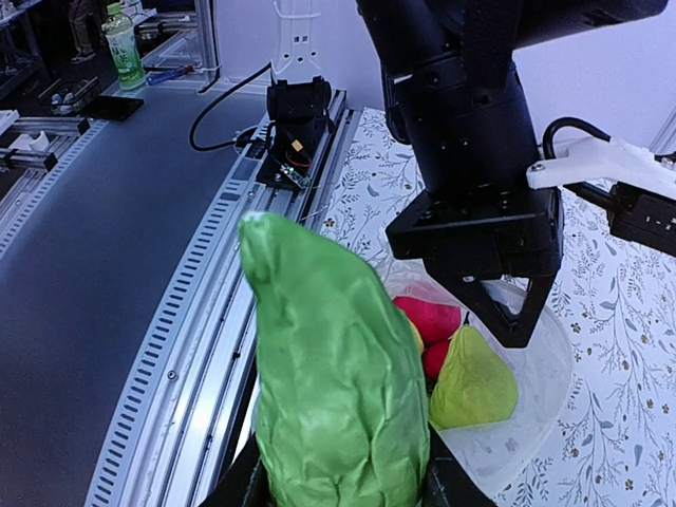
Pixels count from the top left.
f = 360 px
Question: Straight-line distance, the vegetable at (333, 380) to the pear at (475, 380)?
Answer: around 23.2 cm

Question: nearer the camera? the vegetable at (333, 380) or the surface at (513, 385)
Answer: the vegetable at (333, 380)

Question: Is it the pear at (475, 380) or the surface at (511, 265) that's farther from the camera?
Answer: the pear at (475, 380)

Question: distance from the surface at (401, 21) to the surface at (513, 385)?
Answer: around 26.4 cm

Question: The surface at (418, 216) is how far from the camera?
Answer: around 14.3 cm

